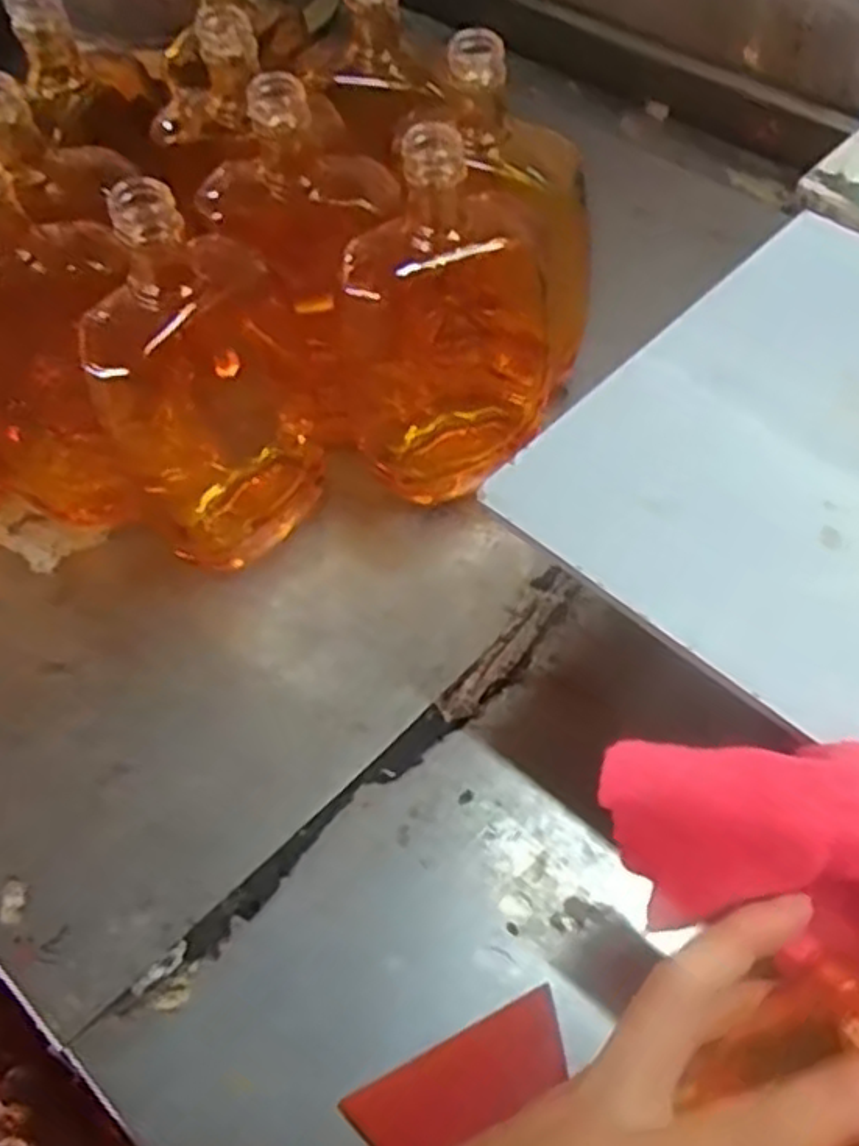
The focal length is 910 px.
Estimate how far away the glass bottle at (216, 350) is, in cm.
45.0
